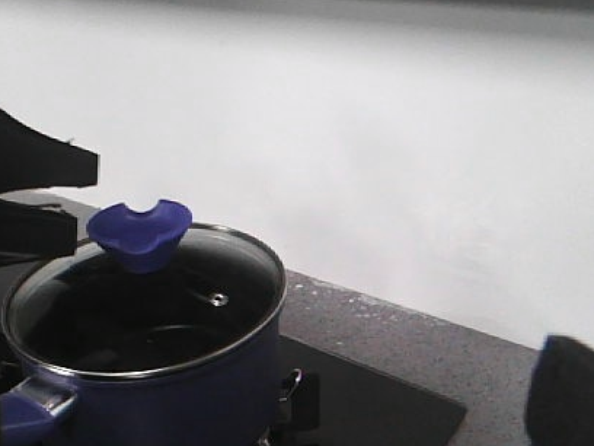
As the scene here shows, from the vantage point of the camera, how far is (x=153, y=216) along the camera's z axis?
1.372 feet

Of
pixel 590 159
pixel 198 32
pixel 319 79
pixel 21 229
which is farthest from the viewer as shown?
pixel 198 32

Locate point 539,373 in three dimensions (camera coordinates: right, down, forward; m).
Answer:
(0.038, 0.024, 0.115)

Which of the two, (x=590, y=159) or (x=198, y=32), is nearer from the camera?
(x=590, y=159)

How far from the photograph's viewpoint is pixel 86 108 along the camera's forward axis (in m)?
0.787

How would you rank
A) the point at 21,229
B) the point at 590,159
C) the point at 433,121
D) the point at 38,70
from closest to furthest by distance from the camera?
1. the point at 21,229
2. the point at 590,159
3. the point at 433,121
4. the point at 38,70

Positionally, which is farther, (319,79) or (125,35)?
(125,35)

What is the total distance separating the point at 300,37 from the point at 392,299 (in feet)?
0.826

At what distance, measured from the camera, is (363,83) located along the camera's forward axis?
1.911ft

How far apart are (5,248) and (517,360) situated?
1.344ft

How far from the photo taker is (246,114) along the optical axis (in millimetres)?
664

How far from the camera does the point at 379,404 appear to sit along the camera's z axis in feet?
1.787

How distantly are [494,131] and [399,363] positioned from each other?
0.656 feet

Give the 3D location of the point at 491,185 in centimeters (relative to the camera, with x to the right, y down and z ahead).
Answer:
(15.1, -2.9, 56.0)

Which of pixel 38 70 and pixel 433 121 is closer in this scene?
pixel 433 121

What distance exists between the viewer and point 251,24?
0.619 meters

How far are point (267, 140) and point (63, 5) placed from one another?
10.87 inches

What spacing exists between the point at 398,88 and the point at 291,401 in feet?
0.838

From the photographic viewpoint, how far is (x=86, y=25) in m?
0.733

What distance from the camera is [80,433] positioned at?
38.3cm

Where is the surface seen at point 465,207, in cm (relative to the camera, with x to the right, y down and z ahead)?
(13.5, -1.3, 58.1)

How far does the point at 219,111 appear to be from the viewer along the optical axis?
2.237 feet

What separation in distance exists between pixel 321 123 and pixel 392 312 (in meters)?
0.182
